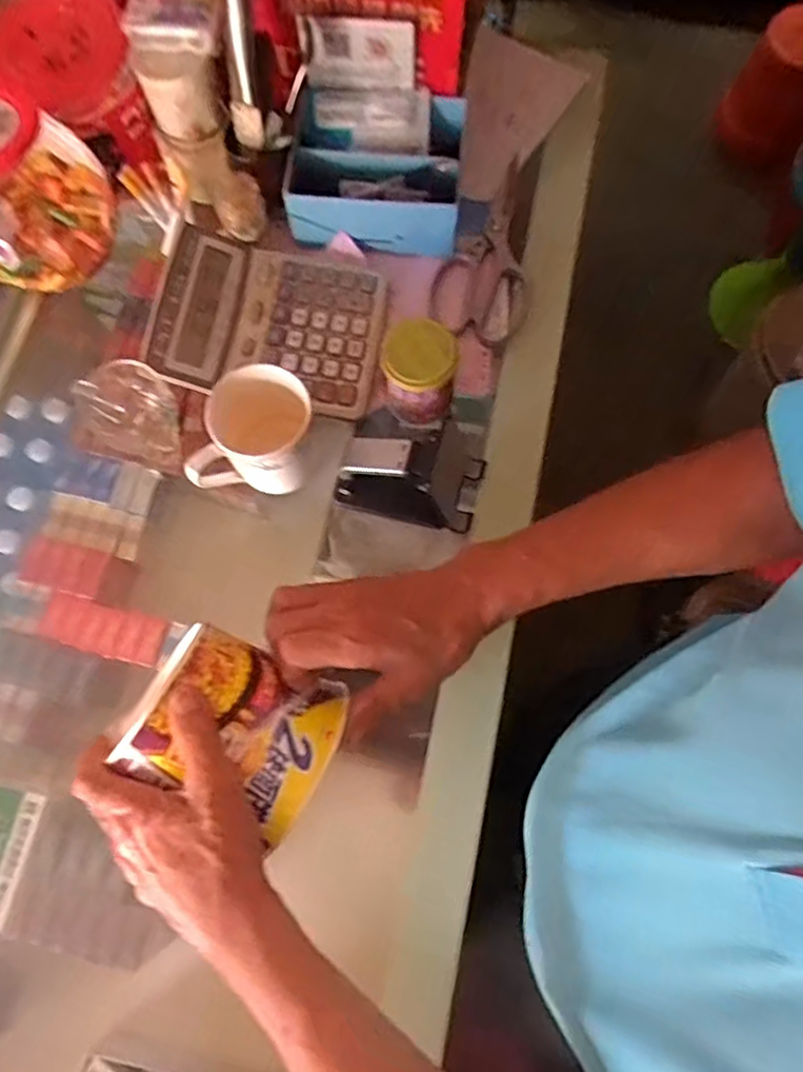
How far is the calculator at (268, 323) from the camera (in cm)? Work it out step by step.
Endpoints: (153, 301), (380, 347)
Real span ≈ 21.1 cm
Span in the image = √((380 - 153)² + (347 - 301)²) = 232 px
Focal length ≈ 680 px
Distance from the camera = focal length · real span / span in the image = 680 · 21.1 / 232 = 61.8 cm
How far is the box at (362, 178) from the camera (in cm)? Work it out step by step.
Endpoints: (285, 173), (457, 173)
Real span ≈ 16.3 cm
Span in the image = 457 - 285 = 172 px
Distance from the camera = focal length · real span / span in the image = 680 · 16.3 / 172 = 64.4 cm
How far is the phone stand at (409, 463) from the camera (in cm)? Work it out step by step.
Endpoints: (346, 451), (480, 485)
Real span ≈ 11.8 cm
Span in the image = √((480 - 346)² + (485 - 451)²) = 138 px
Distance from the camera = focal length · real span / span in the image = 680 · 11.8 / 138 = 58.1 cm
